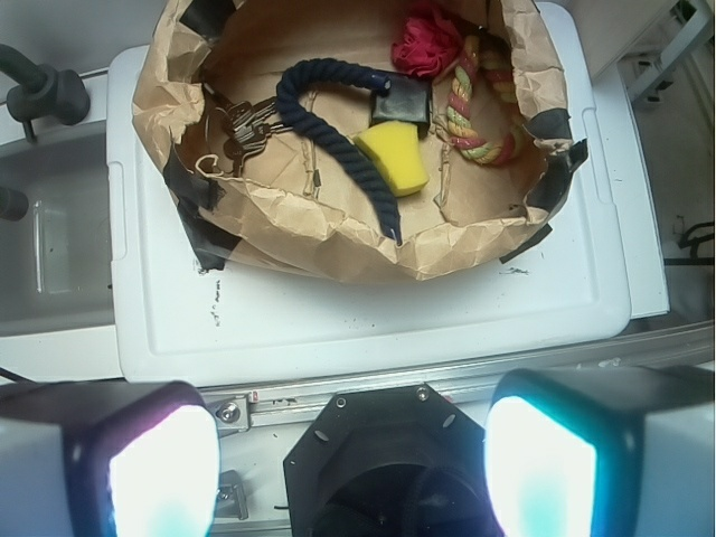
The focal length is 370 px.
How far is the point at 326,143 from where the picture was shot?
0.968 ft

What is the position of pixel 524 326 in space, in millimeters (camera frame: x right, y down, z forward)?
(149, 42, 294)

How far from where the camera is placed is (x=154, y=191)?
0.310 m

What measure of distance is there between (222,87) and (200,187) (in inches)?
6.59

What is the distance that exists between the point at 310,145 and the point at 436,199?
11.2 centimetres

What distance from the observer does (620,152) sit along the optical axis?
304mm

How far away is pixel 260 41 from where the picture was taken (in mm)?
300

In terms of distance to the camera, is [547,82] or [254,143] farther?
[254,143]

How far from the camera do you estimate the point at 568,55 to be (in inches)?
11.98

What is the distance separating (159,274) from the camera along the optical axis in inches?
12.04

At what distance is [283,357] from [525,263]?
21.1 centimetres

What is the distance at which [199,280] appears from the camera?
0.304 meters

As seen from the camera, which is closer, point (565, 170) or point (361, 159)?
point (565, 170)

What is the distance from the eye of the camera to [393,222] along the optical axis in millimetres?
290

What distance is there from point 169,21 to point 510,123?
9.86 inches

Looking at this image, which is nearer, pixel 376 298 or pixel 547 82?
pixel 547 82

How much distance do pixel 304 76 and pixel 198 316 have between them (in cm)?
21.2

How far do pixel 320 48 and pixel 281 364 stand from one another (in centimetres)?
26.4

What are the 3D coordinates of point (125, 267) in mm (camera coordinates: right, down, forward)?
(-183, -5, 309)

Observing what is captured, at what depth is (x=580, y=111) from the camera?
11.87 inches

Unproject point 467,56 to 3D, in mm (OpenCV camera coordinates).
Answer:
(96, -165, 271)
